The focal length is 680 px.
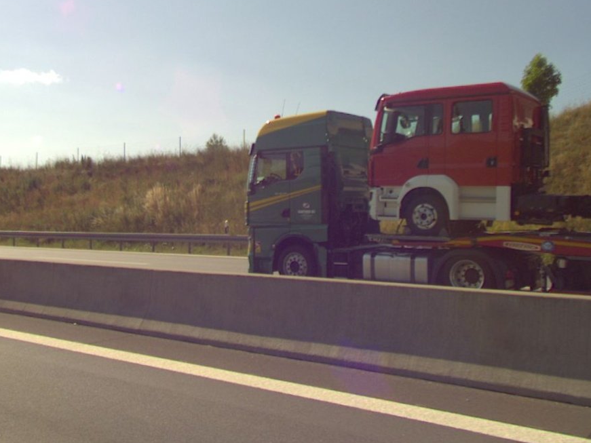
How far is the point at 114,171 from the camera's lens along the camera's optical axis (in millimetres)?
42948

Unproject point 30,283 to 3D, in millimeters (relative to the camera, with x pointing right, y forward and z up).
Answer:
(-3865, 9482, -884)

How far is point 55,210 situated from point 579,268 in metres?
34.0

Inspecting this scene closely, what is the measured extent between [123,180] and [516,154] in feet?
105

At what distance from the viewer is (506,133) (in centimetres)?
1234

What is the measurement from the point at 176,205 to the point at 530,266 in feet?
80.5

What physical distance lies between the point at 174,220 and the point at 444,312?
28011 mm

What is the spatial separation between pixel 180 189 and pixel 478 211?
1007 inches

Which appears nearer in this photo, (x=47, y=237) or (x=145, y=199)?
(x=47, y=237)

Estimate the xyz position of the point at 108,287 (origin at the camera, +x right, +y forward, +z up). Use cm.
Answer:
(-243, 860, -85)

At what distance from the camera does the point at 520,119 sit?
481 inches

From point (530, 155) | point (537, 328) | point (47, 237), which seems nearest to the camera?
point (537, 328)

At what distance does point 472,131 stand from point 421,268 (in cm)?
260

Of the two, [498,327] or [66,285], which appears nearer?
[498,327]

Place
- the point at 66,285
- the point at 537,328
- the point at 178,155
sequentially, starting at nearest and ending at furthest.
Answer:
the point at 537,328 → the point at 66,285 → the point at 178,155

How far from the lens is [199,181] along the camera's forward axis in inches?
1420

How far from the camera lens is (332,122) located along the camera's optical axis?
558 inches

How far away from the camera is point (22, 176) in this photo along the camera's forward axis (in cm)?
4770

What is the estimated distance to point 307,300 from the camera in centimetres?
699

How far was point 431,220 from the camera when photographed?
13.6 m

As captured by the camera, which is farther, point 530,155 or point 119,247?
point 119,247

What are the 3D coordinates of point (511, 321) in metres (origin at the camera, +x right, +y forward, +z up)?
(1.75, 5.98, -0.80)

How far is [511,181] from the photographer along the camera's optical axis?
12266mm
